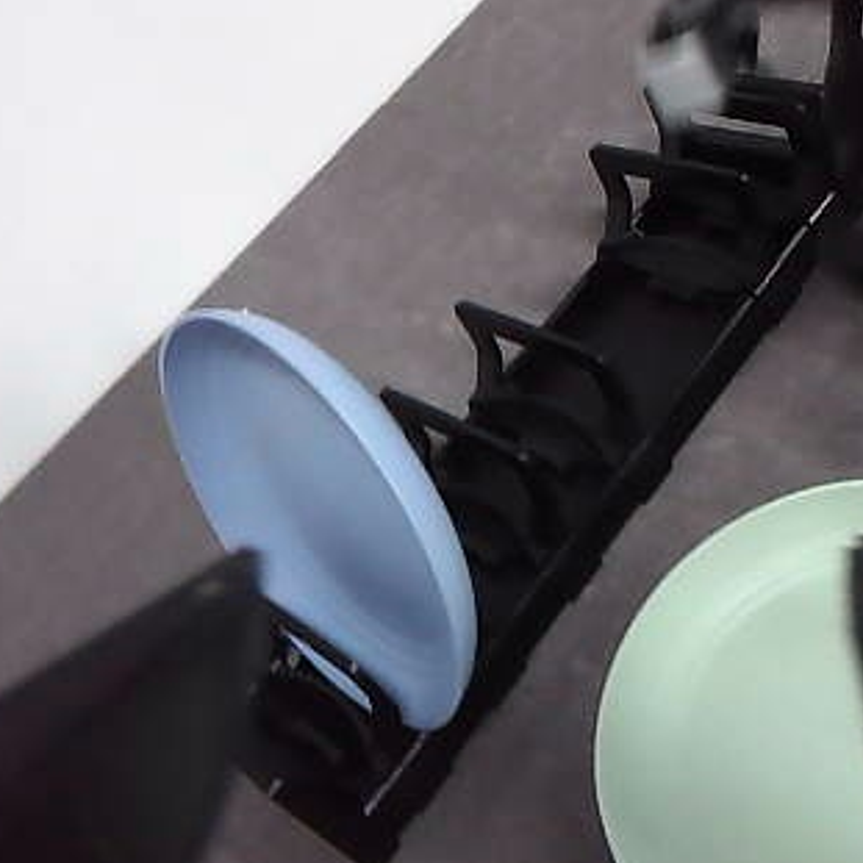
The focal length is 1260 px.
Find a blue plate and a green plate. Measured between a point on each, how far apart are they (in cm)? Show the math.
Blue plate: pixel (303, 473), depth ≈ 55.6 cm
Green plate: pixel (753, 814), depth ≈ 46.8 cm
Difference across the image ≈ 21.8 cm
Depth difference = 55.6 − 46.8 = 8.8 cm
Distance = √(difference across the image² + depth difference²) = √(21.8² + 8.8²) = 23.5 cm
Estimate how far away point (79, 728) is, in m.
0.091
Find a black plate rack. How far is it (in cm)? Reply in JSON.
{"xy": [586, 398], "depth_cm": 61.3}
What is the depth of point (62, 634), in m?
0.699
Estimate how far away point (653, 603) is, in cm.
51.5
